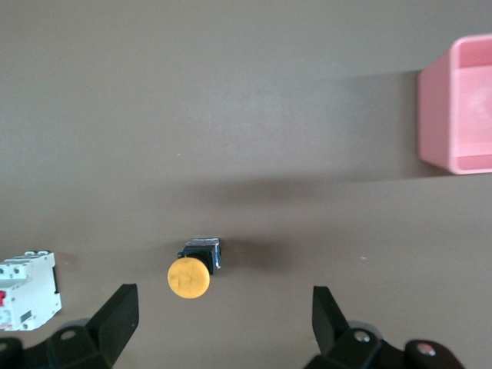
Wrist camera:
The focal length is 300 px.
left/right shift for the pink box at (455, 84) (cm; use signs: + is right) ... 18
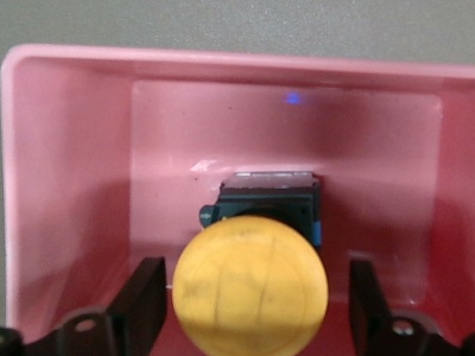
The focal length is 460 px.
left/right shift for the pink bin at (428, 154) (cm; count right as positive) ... 7
